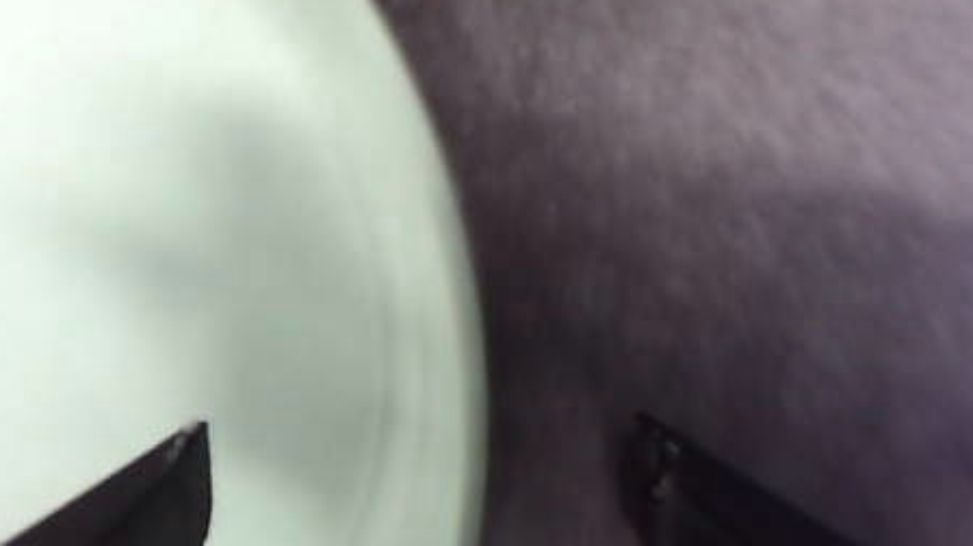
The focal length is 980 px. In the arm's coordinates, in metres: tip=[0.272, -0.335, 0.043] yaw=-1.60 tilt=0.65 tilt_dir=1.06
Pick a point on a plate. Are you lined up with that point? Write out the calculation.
Plate: at (85, 176)
Going straight down, the gripper lands at: (464, 433)
Gap right in the image ≈ -0.074 m
Gap up in the image ≈ 0.037 m
Image right, in the arm's axes = (cos(yaw), sin(yaw)) = (cos(-1.60), sin(-1.60)) = (-0.029, -1.000)
Image up, in the arm's axes = (-sin(yaw), cos(yaw)) = (1.000, -0.029)
Move = gap right * image right + gap up * image up = -0.074 * (-0.029, -1.000) + 0.037 * (1.000, -0.029) = (0.039, 0.073) m
Goal = tip + move = (0.272, -0.335) + (0.039, 0.073) = (0.311, -0.262) m
Length of the move = sqrt(0.039^2 + 0.073^2) = 0.083 m
Lined up (within 0.02 m)? 0.083 >= 0.02, so no
